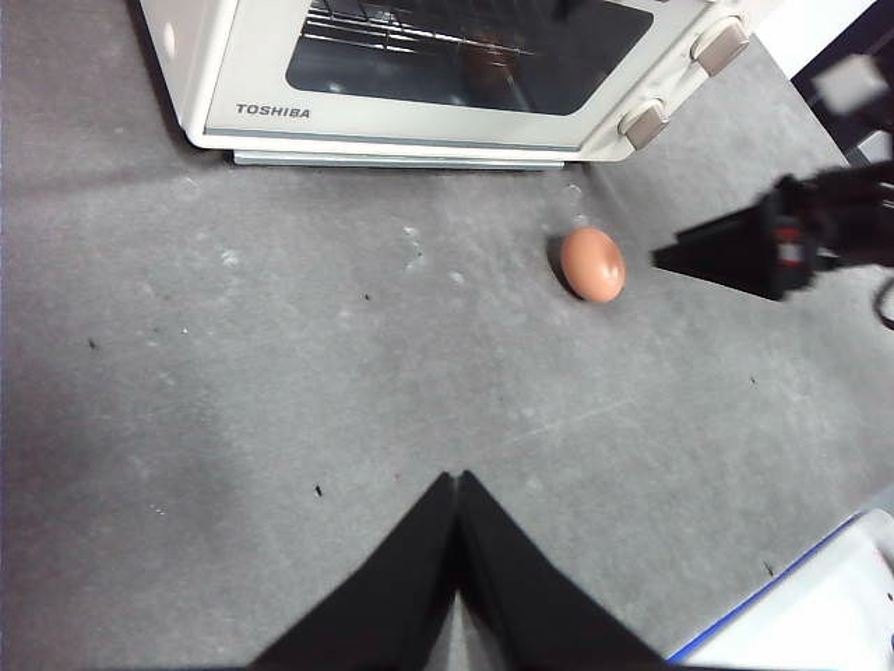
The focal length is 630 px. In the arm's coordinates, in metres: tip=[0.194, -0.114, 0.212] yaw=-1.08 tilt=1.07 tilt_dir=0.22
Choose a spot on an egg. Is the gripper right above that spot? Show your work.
Egg: pixel (594, 269)
Going straight down, the gripper lands at: (254, 667)
Gap right in the picture ≈ 0.184 m
Gap up in the picture ≈ 0.266 m
Picture right, in the arm's axes = (cos(yaw), sin(yaw)) = (cos(-1.08), sin(-1.08)) = (0.471, -0.882)
Picture up, in the arm's axes = (-sin(yaw), cos(yaw)) = (0.882, 0.471)
Move = gap right * picture right + gap up * picture up = 0.184 * (0.471, -0.882) + 0.266 * (0.882, 0.471) = (0.321, -0.037) m
New position = tip + move = (0.194, -0.114) + (0.321, -0.037) = (0.515, -0.151) m
Distance to move = sqrt(0.321^2 + (-0.037)^2) = 0.323 m
Lined up (within 0.02 m)? 0.323 >= 0.02, so no
